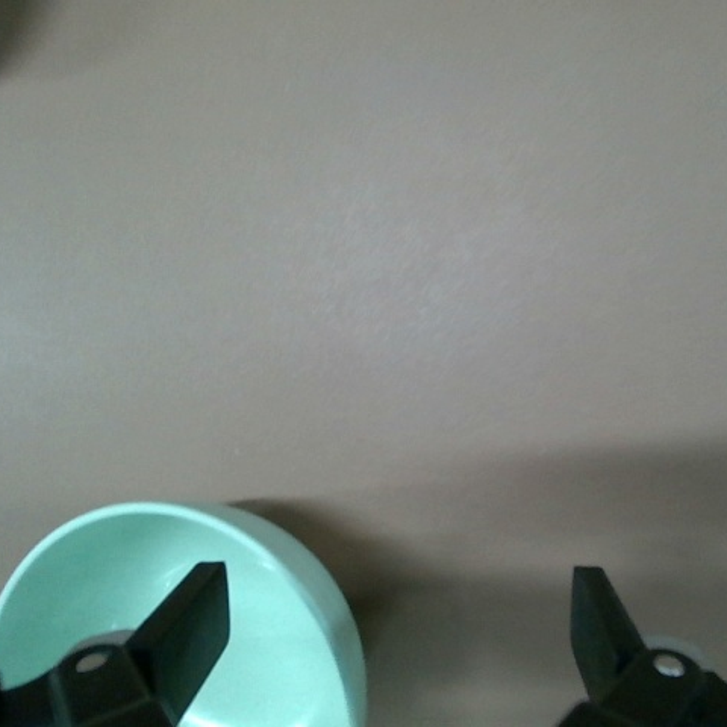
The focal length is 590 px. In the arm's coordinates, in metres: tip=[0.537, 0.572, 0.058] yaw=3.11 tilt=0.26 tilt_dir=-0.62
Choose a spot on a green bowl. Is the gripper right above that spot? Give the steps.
Green bowl: at (287, 670)
Spot straight below the gripper: (449, 526)
Gap right in the image ≈ -0.064 m
Gap up in the image ≈ -0.058 m
Image right, in the arm's axes = (cos(yaw), sin(yaw)) = (cos(3.11), sin(3.11)) = (-1.000, 0.032)
Image up, in the arm's axes = (-sin(yaw), cos(yaw)) = (-0.032, -1.000)
Move = gap right × image right + gap up × image up = -0.064 × (-1.000, 0.032) + (-0.058) × (-0.032, -1.000) = (0.066, 0.056) m
Goal = tip + move = (0.537, 0.572) + (0.066, 0.056) = (0.603, 0.628) m
Distance to move = √(0.066² + 0.056²) = 0.087 m
Lined up (within 0.02 m)? 0.087 ≥ 0.02, so no
